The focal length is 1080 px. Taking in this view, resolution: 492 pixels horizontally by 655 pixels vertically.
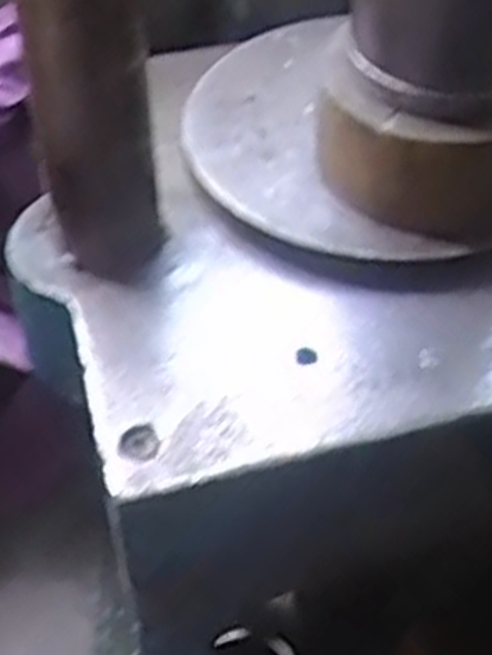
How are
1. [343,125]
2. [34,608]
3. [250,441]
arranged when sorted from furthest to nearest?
[34,608], [343,125], [250,441]

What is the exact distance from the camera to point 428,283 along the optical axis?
2.010ft

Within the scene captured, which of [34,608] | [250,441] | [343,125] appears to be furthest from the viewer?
[34,608]

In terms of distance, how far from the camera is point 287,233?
2.071 ft

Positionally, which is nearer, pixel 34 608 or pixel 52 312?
pixel 52 312

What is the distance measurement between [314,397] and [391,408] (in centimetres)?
4.1

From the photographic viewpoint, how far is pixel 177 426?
1.836 feet

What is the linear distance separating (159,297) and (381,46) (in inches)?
7.64

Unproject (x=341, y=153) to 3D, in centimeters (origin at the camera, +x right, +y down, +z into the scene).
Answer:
(5.5, -10.1, 62.1)

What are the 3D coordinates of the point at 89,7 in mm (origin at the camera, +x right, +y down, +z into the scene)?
(-76, -155, 518)

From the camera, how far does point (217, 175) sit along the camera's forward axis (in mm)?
658

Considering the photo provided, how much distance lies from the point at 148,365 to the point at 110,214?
87mm

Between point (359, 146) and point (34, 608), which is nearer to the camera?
point (359, 146)

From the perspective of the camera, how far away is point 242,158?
674 millimetres

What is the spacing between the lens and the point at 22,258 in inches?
25.53

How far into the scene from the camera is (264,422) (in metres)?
0.557

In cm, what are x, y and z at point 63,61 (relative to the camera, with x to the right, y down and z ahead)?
(-9.1, -13.3, 53.8)

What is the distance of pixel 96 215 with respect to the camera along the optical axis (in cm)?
60.8

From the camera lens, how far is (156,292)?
640mm

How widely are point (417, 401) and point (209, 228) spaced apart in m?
0.178

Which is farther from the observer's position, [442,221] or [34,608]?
[34,608]

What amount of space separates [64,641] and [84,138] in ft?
1.715

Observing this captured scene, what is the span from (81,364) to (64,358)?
0.017m
